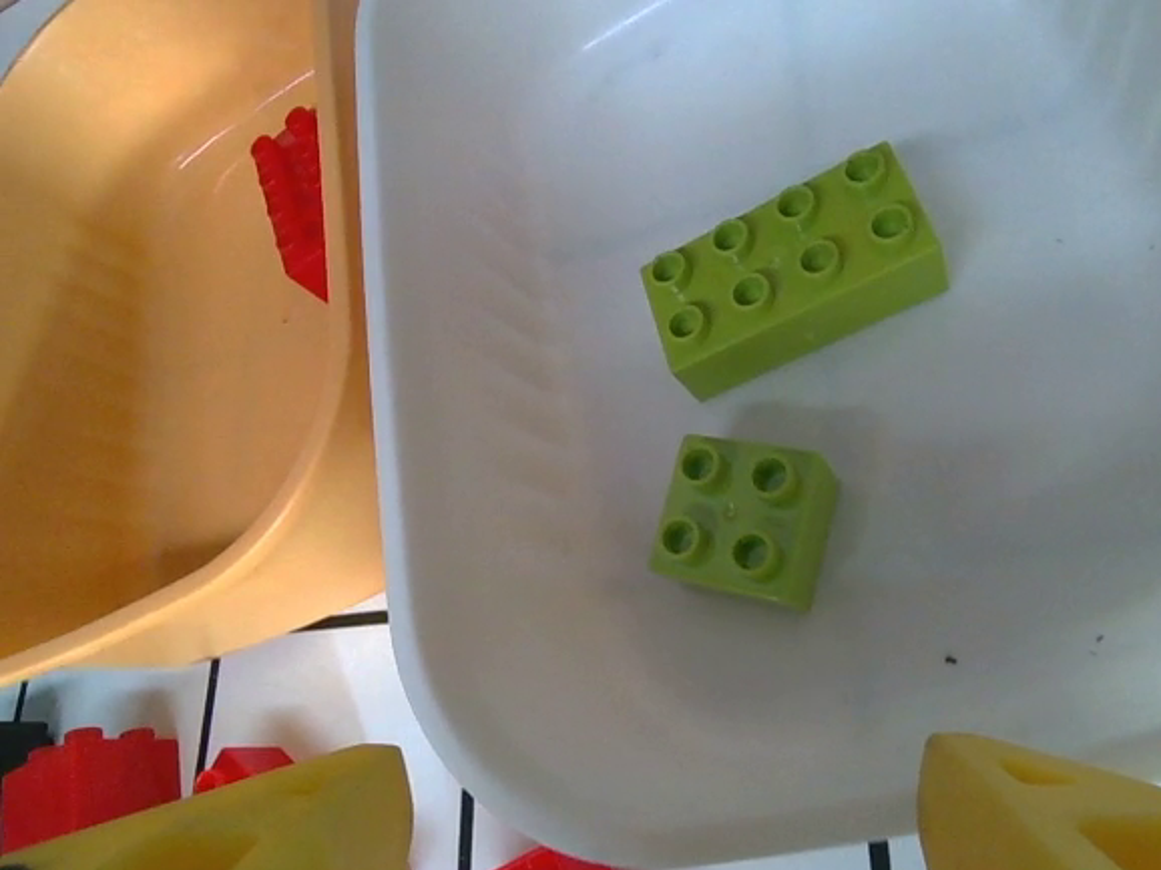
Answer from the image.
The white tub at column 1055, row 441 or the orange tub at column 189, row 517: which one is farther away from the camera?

orange tub

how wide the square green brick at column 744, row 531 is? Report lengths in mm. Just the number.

34

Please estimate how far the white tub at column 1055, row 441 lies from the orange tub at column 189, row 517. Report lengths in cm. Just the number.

26

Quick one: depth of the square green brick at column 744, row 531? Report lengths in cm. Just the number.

16

